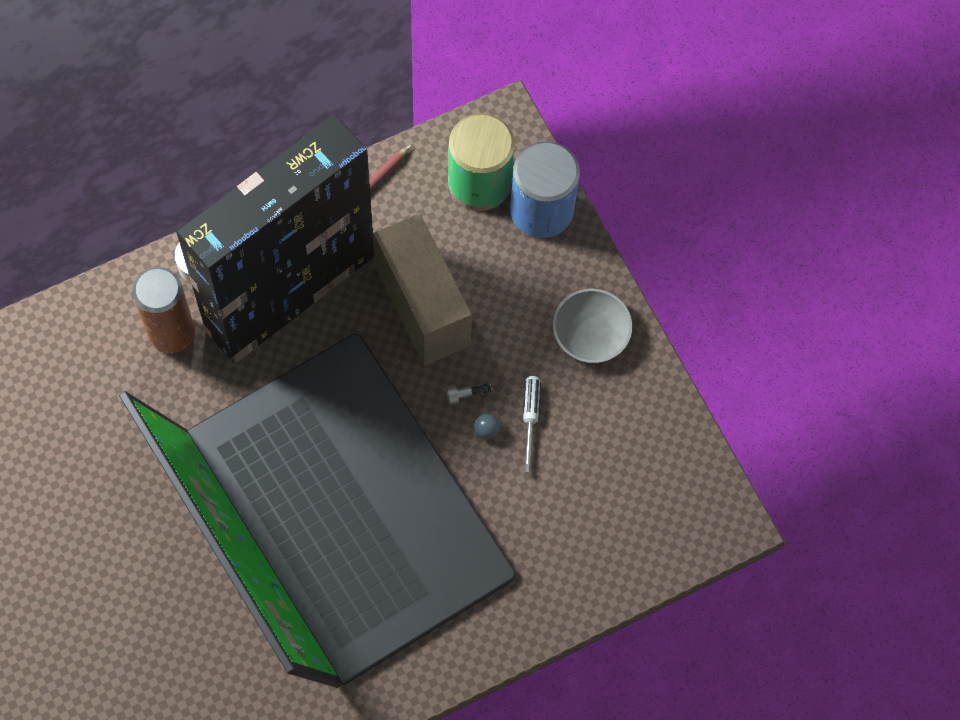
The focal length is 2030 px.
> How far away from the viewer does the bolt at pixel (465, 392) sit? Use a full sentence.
The distance between the lens and the bolt at pixel (465, 392) is 7.4 ft.
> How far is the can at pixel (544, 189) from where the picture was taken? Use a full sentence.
The can at pixel (544, 189) sits 7.4 ft from the camera.
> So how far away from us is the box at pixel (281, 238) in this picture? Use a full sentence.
Seen from the camera, the box at pixel (281, 238) lies at a depth of 6.9 ft.
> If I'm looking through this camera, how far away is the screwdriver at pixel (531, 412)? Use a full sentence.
The picture puts the screwdriver at pixel (531, 412) at a depth of 7.4 ft.
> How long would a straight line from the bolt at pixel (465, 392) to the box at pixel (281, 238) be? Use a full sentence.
A straight line from the bolt at pixel (465, 392) to the box at pixel (281, 238) would be 1.0 ft long.
